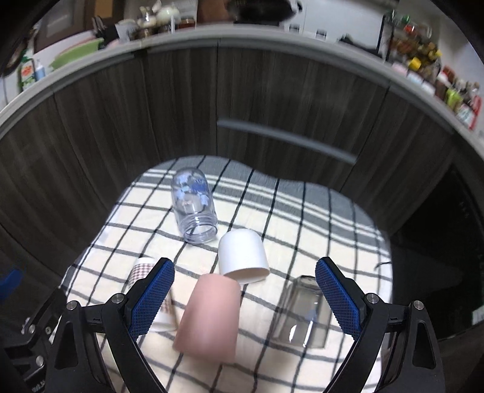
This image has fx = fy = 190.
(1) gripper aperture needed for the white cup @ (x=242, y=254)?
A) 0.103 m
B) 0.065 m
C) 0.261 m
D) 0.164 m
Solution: B) 0.065 m
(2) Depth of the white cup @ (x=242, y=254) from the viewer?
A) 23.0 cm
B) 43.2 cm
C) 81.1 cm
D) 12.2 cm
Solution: A) 23.0 cm
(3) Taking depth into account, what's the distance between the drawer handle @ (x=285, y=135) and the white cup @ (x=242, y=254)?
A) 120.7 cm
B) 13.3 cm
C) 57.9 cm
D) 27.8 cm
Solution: C) 57.9 cm
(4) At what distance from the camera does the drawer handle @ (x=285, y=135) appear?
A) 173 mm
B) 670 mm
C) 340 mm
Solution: B) 670 mm
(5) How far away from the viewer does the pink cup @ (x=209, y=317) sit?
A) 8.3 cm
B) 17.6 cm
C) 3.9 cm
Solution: B) 17.6 cm
